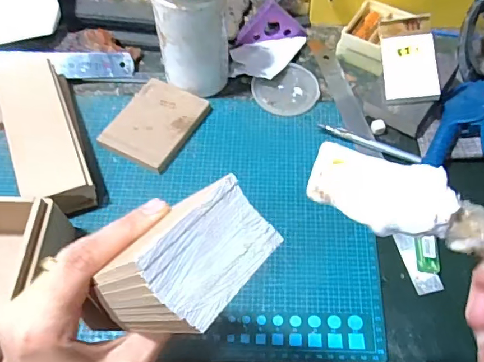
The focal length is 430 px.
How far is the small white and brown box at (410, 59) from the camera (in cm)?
47.9
